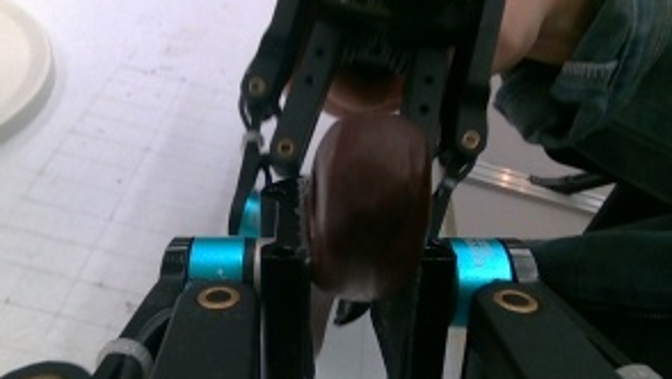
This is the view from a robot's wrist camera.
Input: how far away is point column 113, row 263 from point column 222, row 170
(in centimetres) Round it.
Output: approx. 9cm
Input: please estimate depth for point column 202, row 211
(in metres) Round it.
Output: approx. 0.28m
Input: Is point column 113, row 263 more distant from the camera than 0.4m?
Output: no
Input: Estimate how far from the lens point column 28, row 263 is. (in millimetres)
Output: approx. 223mm
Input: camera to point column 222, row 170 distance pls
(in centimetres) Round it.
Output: approx. 30cm
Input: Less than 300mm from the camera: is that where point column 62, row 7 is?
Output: no
